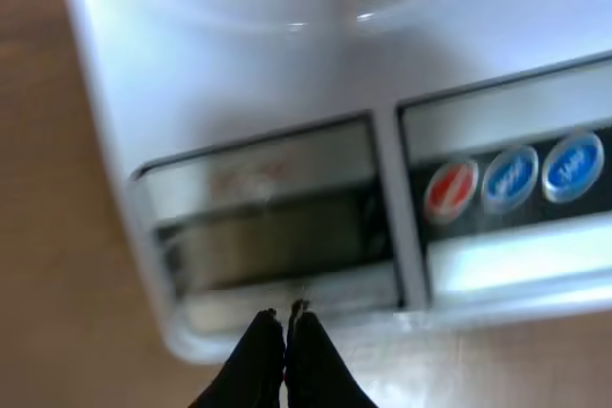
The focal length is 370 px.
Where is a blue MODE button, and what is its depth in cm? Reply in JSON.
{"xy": [575, 159], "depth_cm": 8.9}
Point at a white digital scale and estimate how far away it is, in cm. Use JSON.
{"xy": [360, 147], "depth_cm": 9.5}
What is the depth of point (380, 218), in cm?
9.9
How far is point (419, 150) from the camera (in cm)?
9.4
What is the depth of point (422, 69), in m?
0.090
